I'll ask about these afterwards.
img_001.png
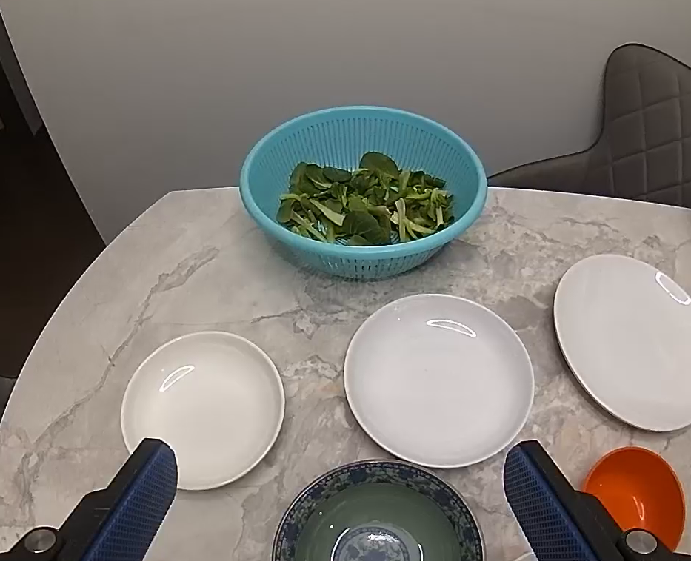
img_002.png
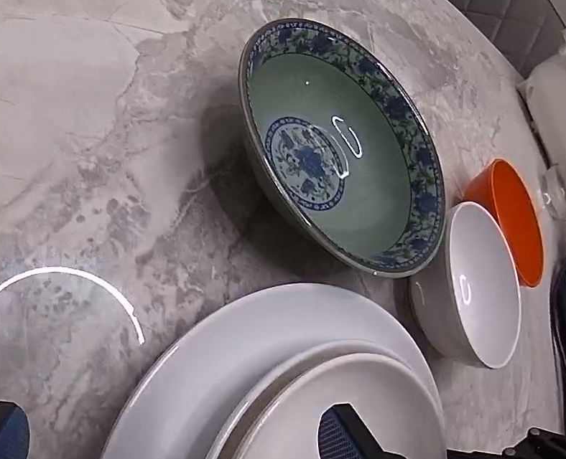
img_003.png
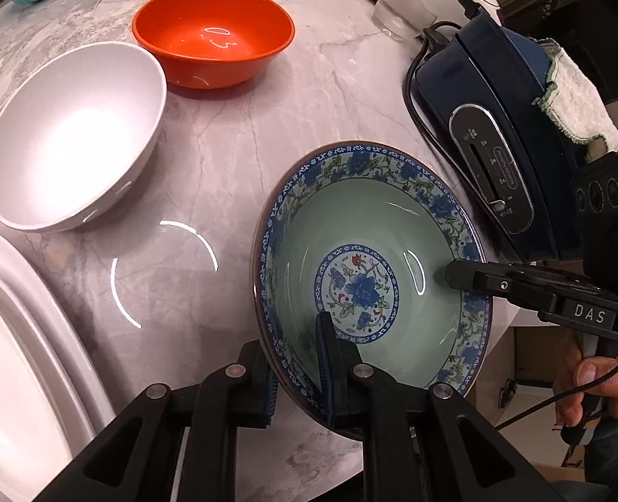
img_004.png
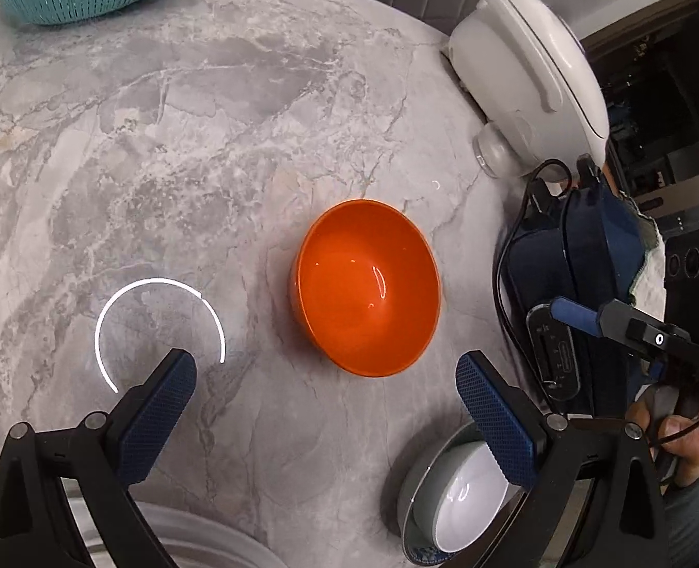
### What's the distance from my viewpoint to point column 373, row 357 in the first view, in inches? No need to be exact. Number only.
17

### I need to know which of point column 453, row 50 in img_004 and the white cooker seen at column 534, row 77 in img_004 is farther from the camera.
point column 453, row 50 in img_004

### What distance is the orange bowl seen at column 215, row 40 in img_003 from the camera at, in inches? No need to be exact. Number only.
6

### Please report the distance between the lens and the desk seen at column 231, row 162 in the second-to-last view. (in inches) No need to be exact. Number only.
6

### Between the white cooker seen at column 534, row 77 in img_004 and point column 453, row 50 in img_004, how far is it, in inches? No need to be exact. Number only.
5

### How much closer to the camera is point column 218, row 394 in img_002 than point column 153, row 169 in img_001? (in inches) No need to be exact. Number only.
35

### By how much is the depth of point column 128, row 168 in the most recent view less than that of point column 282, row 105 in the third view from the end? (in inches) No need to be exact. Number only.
4

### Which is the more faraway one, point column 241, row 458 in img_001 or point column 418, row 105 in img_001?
point column 418, row 105 in img_001

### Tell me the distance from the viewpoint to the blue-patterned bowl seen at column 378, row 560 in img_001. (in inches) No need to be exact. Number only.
12

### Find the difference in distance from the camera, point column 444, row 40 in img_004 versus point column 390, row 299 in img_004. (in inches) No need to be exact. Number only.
8

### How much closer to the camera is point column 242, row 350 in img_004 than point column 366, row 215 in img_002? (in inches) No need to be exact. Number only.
4

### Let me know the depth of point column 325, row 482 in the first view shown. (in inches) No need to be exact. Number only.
13

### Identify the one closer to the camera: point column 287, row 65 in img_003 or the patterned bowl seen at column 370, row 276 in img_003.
patterned bowl seen at column 370, row 276 in img_003

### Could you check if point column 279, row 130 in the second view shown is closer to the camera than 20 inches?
yes

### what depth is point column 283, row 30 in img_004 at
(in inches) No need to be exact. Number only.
10

